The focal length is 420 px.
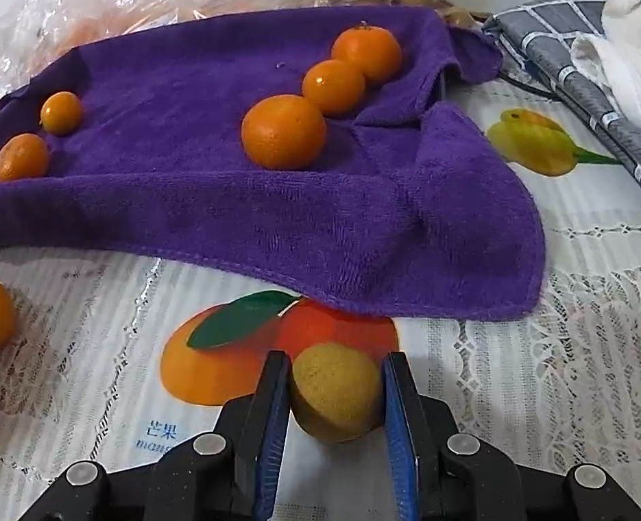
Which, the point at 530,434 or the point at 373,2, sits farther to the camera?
the point at 373,2

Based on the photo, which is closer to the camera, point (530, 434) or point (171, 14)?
point (530, 434)

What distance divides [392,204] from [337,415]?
0.219 ft

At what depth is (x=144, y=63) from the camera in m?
0.31

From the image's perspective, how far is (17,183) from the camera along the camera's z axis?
17.0cm

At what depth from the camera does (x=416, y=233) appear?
0.432 ft

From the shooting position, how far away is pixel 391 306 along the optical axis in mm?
141

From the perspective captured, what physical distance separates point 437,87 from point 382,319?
11.9 centimetres

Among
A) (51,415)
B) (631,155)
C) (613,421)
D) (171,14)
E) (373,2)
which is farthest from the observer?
(171,14)

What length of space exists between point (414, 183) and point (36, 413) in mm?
164

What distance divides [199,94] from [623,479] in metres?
0.30

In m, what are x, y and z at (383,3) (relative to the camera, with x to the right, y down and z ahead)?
(0.048, -0.201, 0.284)

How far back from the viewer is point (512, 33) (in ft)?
0.75

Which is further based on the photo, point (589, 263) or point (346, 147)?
point (346, 147)

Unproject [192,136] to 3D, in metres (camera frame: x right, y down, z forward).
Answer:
(-0.074, -0.071, 0.228)

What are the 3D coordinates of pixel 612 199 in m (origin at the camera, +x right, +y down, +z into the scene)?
(0.138, -0.029, 0.164)

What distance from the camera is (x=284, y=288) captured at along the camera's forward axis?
0.511ft

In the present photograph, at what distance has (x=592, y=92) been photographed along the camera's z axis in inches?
6.95

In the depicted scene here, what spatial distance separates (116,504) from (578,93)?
0.833 feet

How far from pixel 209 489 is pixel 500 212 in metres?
0.12

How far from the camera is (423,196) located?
0.13 meters

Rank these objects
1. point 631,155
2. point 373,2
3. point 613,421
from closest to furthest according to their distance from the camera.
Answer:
point 613,421 → point 631,155 → point 373,2

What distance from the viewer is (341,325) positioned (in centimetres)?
14.3
